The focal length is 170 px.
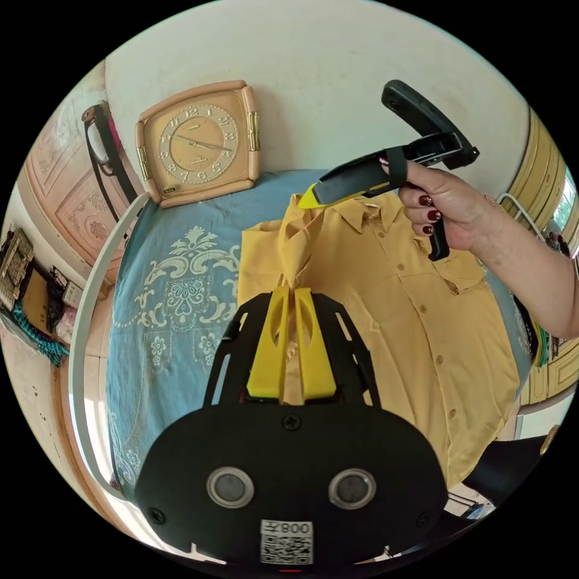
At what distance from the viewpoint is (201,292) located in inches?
11.04

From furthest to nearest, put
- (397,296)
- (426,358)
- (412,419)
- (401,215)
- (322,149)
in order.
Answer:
(322,149) → (401,215) → (397,296) → (426,358) → (412,419)

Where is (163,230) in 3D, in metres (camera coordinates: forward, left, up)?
(0.360, 0.347, 0.173)

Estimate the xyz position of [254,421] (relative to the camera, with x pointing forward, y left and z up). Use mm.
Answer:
(46, 12, -43)

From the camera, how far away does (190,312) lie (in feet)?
0.858

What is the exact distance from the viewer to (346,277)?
28.4 cm

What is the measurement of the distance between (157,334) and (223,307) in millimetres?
136

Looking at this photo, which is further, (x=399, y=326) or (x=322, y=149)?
(x=322, y=149)

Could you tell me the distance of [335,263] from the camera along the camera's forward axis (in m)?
0.296

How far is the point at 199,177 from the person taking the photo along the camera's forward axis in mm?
386

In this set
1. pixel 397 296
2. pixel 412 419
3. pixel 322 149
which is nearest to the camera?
pixel 412 419

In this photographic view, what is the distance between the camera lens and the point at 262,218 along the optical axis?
0.368 metres

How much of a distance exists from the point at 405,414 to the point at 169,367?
372mm

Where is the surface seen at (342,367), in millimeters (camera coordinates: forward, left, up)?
(69, -23, -33)

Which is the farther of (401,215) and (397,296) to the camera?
(401,215)

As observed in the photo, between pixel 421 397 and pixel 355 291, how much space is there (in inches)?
8.28

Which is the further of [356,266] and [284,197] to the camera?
[284,197]

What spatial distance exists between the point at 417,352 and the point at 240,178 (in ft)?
1.930

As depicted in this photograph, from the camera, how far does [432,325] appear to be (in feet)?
0.782

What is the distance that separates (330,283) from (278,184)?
1.191 feet

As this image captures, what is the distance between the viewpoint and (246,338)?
8.3 cm

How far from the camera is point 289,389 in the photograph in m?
0.203

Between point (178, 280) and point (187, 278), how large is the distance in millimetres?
20
